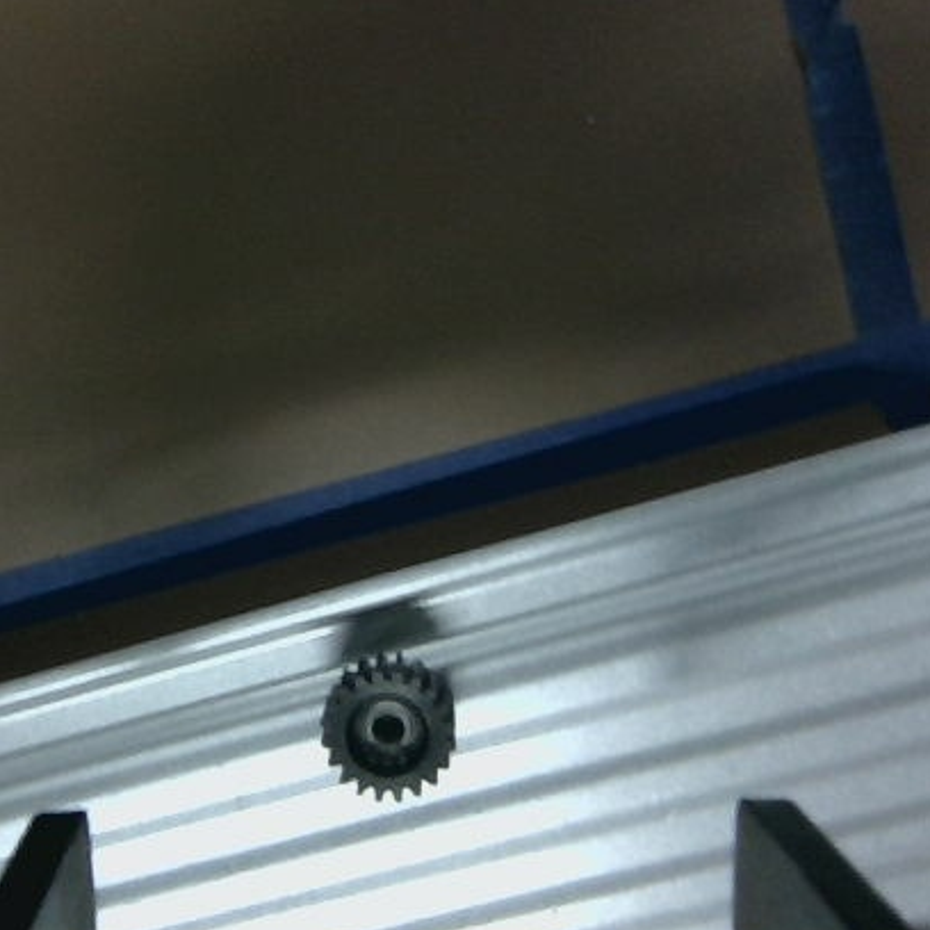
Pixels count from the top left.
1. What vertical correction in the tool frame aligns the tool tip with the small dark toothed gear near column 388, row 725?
12 mm up
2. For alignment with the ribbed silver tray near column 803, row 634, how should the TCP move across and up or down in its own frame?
66 mm right / 26 mm up
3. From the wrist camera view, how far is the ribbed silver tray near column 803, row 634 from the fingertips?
73 mm
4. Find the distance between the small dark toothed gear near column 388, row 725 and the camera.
170 mm
